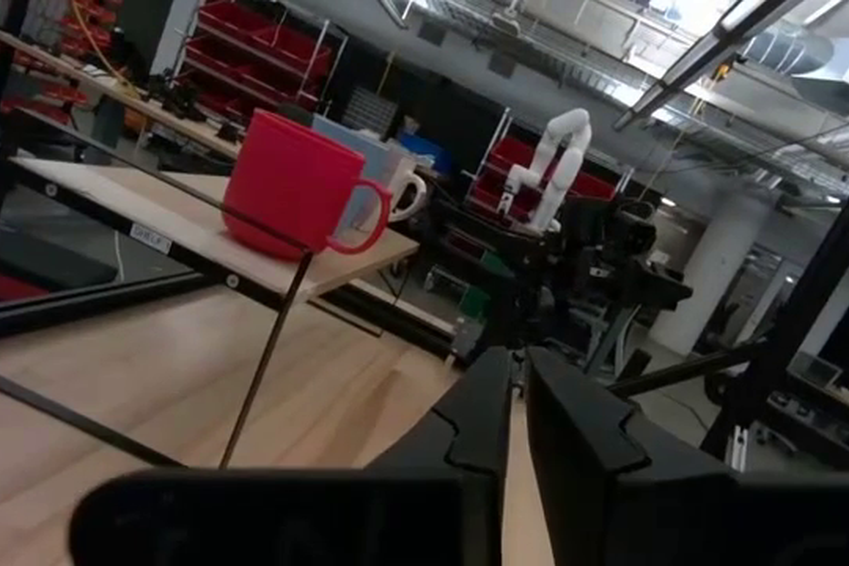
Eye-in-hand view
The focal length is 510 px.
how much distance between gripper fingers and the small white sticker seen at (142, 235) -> 31.1 cm, roughly.
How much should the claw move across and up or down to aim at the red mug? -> Move 14.0 cm left and 0.9 cm up to align with the red mug.
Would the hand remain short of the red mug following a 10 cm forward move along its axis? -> yes
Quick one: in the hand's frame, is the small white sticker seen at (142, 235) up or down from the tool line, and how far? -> For the arm to point straight at the small white sticker seen at (142, 235), its up/down shift in the end effector's frame is 2.1 cm down.
